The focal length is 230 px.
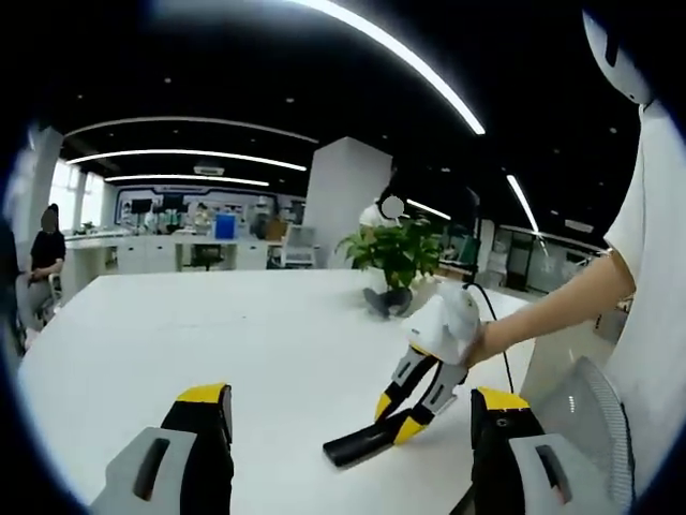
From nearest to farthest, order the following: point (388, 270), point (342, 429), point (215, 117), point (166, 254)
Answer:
point (342, 429) < point (388, 270) < point (166, 254) < point (215, 117)

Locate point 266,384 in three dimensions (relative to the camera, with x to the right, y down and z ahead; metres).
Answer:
(-0.143, 0.176, 0.318)

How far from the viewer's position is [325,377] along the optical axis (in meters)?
0.369

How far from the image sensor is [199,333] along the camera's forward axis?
412 millimetres

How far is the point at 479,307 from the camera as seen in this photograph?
94.8 centimetres

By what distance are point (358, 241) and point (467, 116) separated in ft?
6.611

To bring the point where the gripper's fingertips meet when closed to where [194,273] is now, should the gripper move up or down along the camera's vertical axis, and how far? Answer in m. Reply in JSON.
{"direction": "up", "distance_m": 0.064}

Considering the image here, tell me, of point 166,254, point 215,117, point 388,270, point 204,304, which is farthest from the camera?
point 215,117

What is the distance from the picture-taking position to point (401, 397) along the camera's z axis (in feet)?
0.874

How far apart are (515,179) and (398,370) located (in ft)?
12.998

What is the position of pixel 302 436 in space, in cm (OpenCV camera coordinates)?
(-6.6, 20.4, 23.2)

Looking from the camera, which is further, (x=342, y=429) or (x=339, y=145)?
(x=339, y=145)

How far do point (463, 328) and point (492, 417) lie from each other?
140mm

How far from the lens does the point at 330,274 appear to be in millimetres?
1248

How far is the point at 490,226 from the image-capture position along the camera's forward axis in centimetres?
453.7

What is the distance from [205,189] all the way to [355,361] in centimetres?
527.2

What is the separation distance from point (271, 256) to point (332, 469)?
2.725 meters

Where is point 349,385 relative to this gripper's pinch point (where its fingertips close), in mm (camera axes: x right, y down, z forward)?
(-5, 136, 231)

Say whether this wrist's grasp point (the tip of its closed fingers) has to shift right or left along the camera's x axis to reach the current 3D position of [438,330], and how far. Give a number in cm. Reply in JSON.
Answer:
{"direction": "right", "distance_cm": 8.4}

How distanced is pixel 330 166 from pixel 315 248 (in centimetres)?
121.9

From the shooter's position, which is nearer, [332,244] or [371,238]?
[371,238]

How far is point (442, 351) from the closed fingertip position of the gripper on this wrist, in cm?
12.1

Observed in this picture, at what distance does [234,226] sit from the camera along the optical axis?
2573 mm

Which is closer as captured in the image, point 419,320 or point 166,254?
point 419,320

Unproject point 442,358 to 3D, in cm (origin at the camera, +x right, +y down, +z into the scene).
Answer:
(8.8, 8.4, 20.7)

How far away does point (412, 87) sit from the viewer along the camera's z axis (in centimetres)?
158.8

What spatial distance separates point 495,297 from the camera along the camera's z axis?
120.1 centimetres
